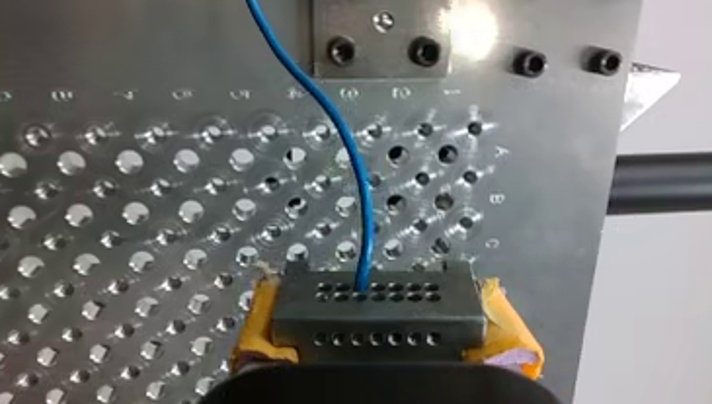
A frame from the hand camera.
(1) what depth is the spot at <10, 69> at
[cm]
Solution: 20.2 centimetres.
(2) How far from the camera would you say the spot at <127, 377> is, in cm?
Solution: 24.7 centimetres.
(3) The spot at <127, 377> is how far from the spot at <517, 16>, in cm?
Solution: 21.2 centimetres.
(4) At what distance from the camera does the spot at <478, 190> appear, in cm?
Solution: 23.9 centimetres.
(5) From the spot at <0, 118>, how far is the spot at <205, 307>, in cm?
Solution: 10.1 centimetres.
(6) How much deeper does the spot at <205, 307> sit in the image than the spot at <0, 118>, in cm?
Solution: 3.4 centimetres.
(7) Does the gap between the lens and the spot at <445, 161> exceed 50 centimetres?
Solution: No.
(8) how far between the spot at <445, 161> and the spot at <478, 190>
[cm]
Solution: 1.9 centimetres.
